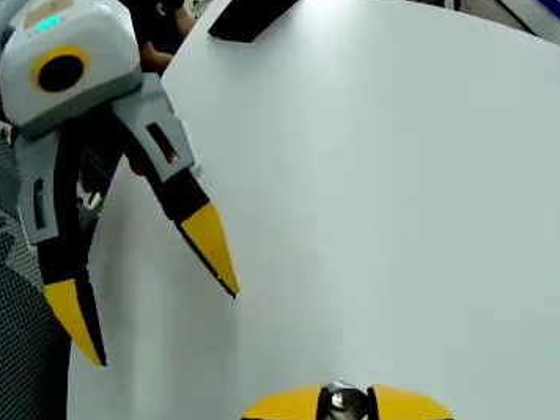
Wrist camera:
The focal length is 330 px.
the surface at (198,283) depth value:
226 millimeters.
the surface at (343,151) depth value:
290 millimeters.
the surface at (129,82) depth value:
155 millimeters.
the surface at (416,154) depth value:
286 millimeters.
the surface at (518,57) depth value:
425 millimeters.
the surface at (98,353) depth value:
144 millimeters.
